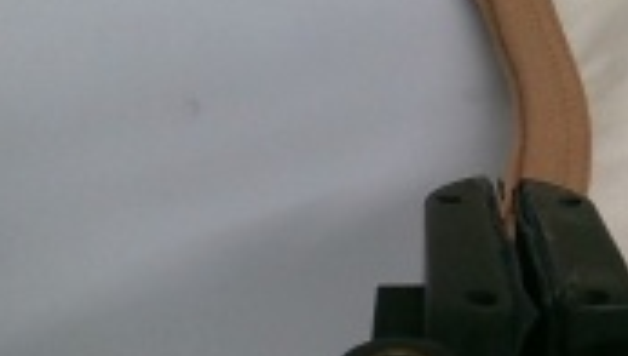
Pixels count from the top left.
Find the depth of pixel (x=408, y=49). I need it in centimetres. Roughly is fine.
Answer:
16 centimetres
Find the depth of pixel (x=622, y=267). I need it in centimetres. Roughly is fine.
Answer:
8 centimetres
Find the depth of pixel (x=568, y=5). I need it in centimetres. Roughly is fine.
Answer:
17 centimetres
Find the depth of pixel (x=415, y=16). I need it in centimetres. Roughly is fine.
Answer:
16 centimetres
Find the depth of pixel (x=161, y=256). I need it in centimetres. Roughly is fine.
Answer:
14 centimetres
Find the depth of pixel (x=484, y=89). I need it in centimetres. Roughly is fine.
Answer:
16 centimetres
